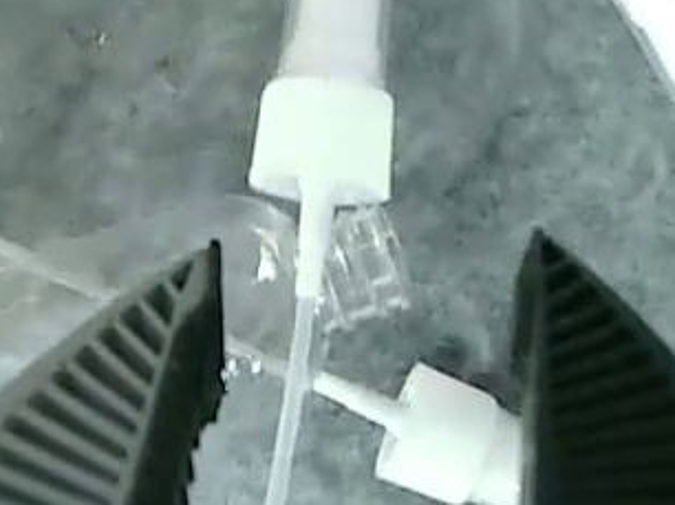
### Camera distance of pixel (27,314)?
20.3cm, roughly.

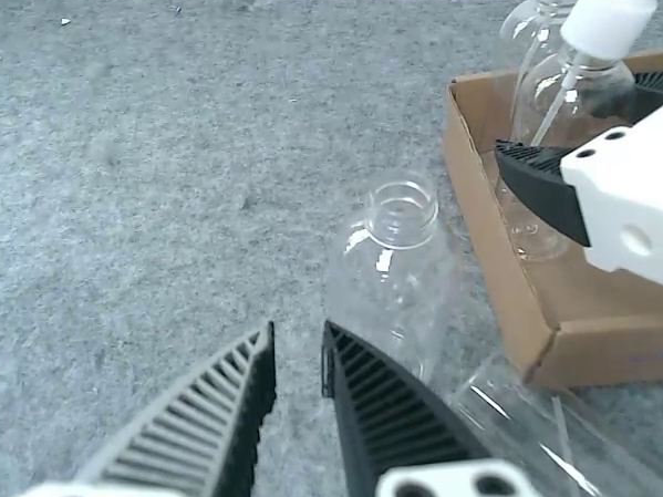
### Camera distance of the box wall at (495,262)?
25.9cm, roughly.

